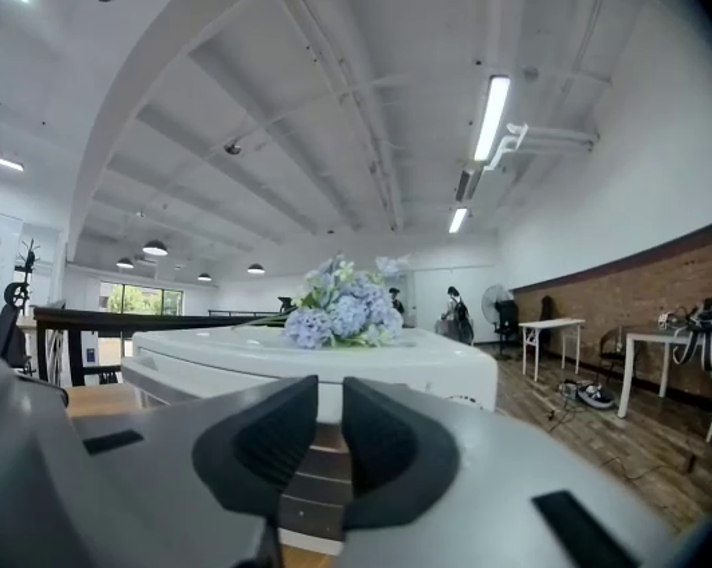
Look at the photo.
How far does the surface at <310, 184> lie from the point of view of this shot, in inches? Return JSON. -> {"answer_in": 155.9}
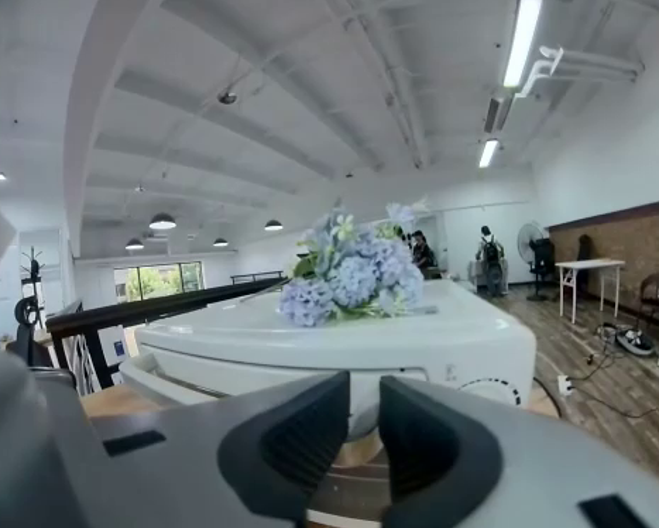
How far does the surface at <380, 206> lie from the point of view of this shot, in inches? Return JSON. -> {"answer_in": 221.6}
